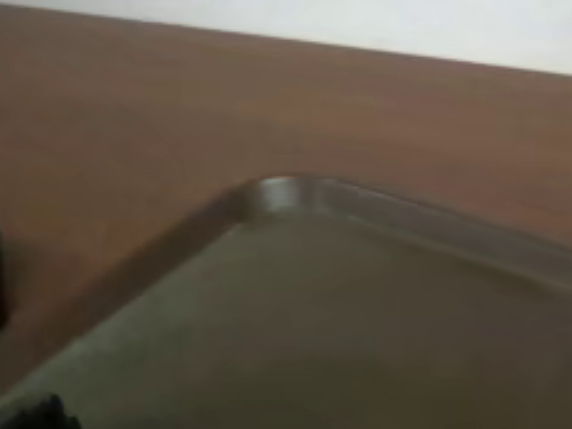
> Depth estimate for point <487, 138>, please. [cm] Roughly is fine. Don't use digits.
fifty-two centimetres
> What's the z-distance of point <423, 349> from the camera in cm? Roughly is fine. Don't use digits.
thirty-six centimetres
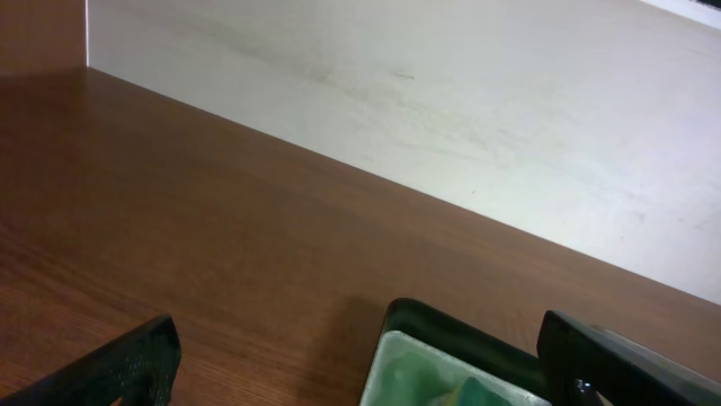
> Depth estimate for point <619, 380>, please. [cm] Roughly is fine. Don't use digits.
seven centimetres
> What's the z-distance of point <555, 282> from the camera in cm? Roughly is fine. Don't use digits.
fifty-three centimetres
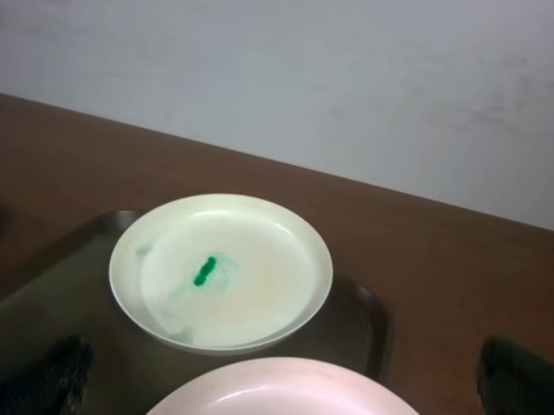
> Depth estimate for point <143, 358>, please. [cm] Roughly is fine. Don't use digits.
twenty-nine centimetres
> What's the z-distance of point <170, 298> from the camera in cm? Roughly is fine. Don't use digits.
thirty-five centimetres
